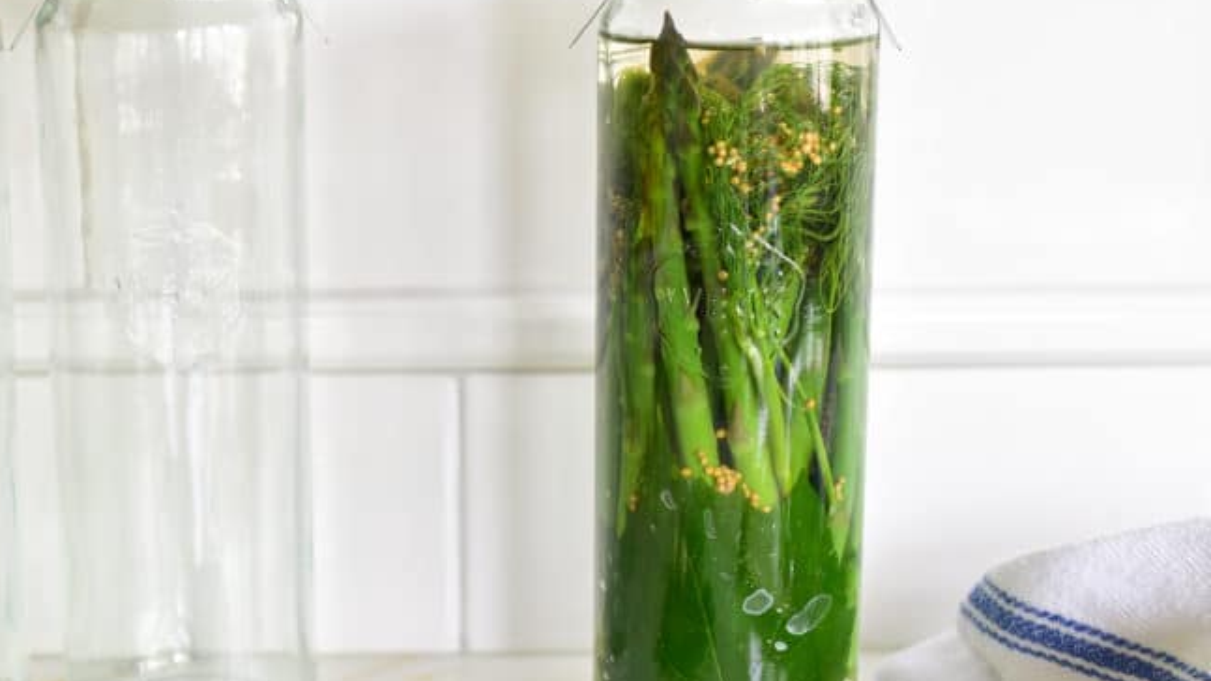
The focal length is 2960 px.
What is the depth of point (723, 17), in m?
0.729
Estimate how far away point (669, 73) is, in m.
0.720
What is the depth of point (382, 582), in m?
0.852
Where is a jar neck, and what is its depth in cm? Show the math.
Location: (742, 2)
Endpoints: (609, 0), (873, 4)
Size in the image = √((873 - 609)² + (4 - 0)²) = 264 px
Real size ≈ 6.5 cm
Distance = focal length × real size / size in the image = 2960 × 6.5 / 264 = 72.9 cm
